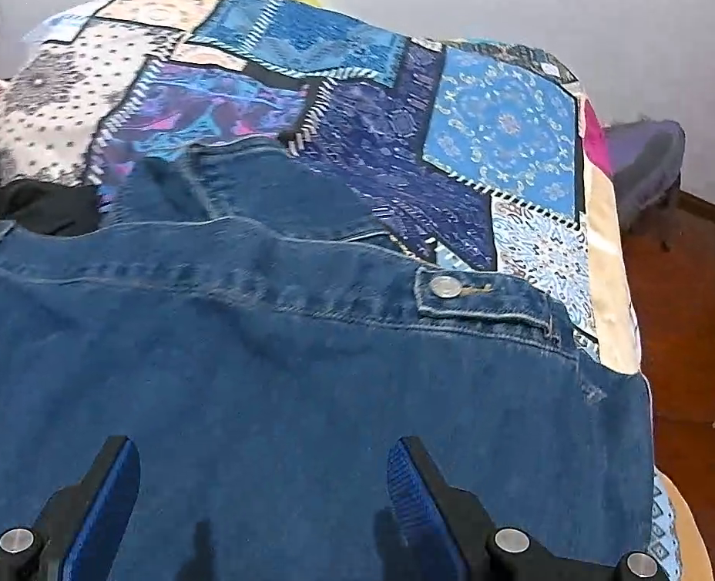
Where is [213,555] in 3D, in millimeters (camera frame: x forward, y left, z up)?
(173, 58, -113)

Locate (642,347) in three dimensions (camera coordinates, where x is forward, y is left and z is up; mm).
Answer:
(1067, -748, -123)

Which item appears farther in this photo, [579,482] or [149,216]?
[149,216]

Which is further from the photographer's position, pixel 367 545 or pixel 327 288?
pixel 327 288

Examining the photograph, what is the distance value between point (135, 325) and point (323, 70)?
40.2 cm

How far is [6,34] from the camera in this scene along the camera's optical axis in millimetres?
1089

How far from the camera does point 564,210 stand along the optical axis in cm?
50.5

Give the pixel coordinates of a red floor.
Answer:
(713, 313)

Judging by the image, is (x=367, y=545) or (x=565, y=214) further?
(x=565, y=214)

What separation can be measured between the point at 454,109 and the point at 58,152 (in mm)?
431

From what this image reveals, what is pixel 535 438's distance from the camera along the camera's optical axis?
0.205 m

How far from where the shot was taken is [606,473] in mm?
191

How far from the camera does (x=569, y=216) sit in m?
0.505

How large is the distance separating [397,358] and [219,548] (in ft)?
0.394

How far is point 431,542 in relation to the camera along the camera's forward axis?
83 mm

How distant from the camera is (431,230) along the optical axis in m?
0.380

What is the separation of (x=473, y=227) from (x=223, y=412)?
301 mm

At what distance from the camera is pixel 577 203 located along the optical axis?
518 millimetres
